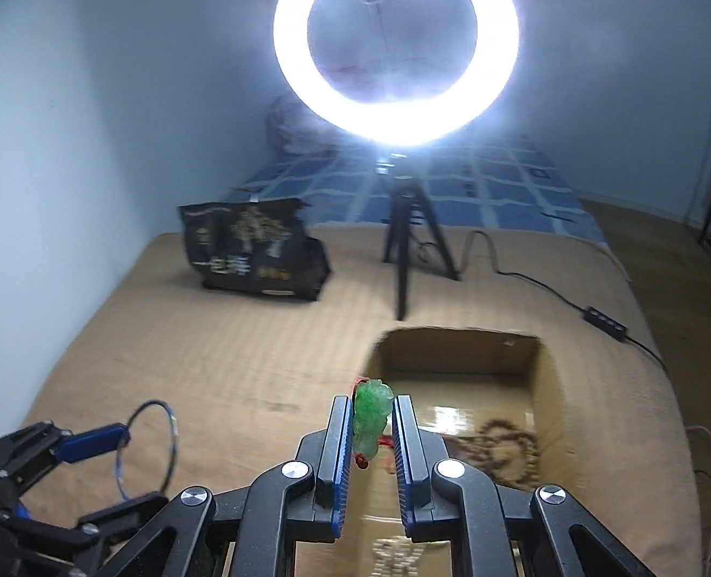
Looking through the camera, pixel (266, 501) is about 6.3cm away.
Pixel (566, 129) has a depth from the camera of 122.7cm.
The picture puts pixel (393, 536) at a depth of 21.2cm.
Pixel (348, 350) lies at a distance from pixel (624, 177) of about 178.1cm.
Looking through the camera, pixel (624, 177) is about 124.7cm away.
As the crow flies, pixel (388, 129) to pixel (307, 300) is 25.7cm.
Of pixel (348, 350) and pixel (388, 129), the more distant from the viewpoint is pixel (348, 350).
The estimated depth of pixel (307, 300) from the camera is 47.1cm.
